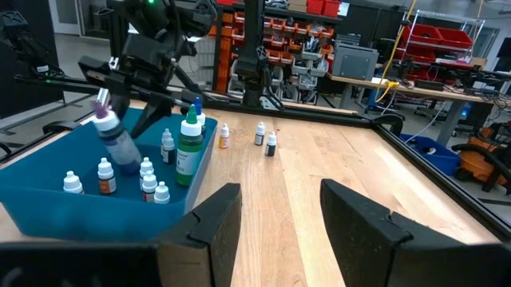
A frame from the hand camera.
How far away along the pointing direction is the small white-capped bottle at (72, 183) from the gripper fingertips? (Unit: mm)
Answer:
145 mm
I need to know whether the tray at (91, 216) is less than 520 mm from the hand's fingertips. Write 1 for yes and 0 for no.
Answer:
1
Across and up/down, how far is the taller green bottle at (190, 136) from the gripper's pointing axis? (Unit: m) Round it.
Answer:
left: 0.10 m; down: 0.06 m
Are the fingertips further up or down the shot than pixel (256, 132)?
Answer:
down
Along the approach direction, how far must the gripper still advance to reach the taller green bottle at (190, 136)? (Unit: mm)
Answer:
231 mm
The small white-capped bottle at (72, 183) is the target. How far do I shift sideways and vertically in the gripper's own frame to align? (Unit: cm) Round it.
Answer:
left: 21 cm; down: 8 cm
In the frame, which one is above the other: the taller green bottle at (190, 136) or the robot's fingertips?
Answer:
the taller green bottle at (190, 136)
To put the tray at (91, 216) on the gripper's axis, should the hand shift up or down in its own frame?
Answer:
down
